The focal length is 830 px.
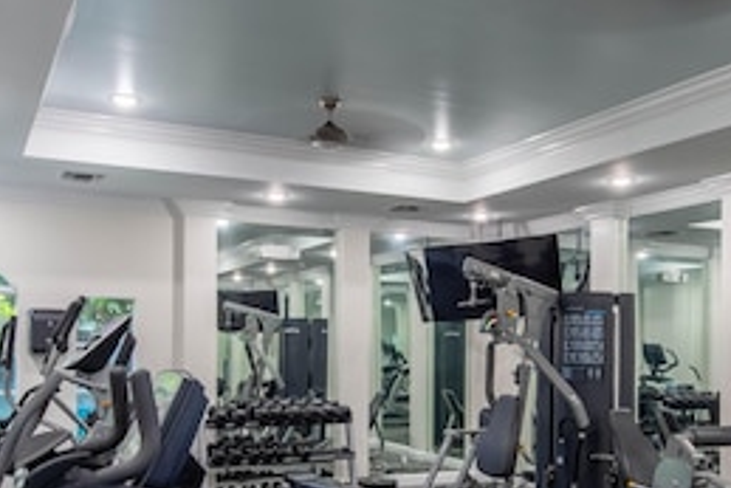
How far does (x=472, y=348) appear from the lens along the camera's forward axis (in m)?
8.62

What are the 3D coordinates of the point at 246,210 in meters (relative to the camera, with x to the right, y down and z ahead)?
(-1.07, -0.27, 7.86)

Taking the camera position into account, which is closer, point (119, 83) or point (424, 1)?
point (424, 1)

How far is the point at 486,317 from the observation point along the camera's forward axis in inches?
228

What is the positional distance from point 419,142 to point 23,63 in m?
3.41

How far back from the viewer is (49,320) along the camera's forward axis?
710 centimetres

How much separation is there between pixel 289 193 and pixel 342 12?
3.13 meters

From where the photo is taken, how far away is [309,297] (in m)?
9.14

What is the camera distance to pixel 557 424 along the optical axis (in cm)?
549

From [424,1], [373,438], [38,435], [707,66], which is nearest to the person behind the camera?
[38,435]

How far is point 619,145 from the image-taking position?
235 inches

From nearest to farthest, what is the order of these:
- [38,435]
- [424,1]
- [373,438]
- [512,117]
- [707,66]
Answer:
[38,435] < [424,1] < [707,66] < [512,117] < [373,438]

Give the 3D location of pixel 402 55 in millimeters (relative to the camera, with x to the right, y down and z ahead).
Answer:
(220, -1036, 4947)

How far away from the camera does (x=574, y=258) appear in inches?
320

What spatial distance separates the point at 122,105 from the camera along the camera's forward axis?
19.5 feet

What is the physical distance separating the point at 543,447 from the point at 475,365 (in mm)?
3122

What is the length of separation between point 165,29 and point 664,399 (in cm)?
527

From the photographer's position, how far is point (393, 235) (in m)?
8.80

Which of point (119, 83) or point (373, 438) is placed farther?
point (373, 438)

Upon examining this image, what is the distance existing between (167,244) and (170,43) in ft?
10.6

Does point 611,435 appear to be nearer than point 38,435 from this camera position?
No

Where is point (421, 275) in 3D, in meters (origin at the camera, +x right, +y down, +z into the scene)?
(0.45, 0.27, 6.50)

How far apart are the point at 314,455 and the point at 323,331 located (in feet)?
5.12
